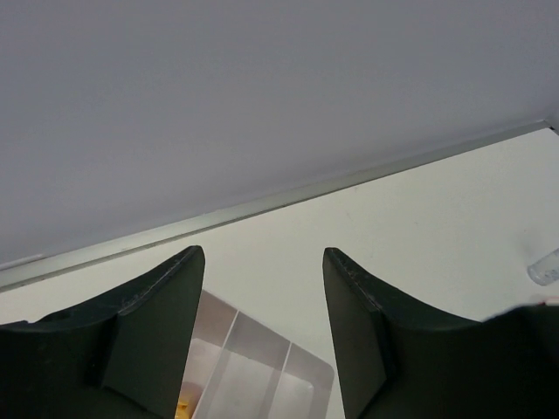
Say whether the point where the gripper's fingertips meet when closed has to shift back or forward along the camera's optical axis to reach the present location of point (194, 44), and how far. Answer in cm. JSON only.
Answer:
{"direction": "forward", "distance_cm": 11.7}

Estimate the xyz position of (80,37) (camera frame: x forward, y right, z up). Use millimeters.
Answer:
(229, -132, 120)

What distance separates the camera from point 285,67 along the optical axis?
0.324 metres

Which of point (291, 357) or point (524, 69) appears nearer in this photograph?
point (291, 357)

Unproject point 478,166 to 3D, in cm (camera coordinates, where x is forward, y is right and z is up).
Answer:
(59.0, 35.2, 8.5)

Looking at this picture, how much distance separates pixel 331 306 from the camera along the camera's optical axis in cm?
13.2

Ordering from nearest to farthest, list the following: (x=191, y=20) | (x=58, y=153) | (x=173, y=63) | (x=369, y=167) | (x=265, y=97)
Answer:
1. (x=191, y=20)
2. (x=173, y=63)
3. (x=58, y=153)
4. (x=265, y=97)
5. (x=369, y=167)

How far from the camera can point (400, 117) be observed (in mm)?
484

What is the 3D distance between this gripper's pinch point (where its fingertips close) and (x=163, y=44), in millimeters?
198

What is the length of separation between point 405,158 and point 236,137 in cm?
33.3

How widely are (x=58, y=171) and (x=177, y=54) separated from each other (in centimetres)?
15.8

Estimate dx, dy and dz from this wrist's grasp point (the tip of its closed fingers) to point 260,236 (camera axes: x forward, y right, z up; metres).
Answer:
(0.296, -0.014, -0.012)

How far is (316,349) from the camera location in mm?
373

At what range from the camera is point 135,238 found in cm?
42.5

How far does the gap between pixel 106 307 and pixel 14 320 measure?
36.1cm

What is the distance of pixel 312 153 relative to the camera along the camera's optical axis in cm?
46.6

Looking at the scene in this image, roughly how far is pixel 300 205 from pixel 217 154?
5.91 inches

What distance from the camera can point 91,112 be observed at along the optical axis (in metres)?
0.278

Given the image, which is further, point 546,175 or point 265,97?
point 546,175

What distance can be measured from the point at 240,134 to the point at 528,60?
0.457 m

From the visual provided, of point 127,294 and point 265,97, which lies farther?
point 265,97

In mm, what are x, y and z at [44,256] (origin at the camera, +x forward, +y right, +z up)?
(394, -271, -48)

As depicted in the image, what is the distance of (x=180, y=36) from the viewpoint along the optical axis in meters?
0.257

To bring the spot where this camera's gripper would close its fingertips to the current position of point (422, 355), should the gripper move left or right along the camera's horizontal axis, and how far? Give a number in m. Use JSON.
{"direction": "right", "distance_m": 0.028}

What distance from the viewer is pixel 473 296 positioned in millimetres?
439

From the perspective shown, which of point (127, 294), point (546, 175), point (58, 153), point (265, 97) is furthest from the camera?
point (546, 175)

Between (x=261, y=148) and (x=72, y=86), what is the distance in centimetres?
20.9
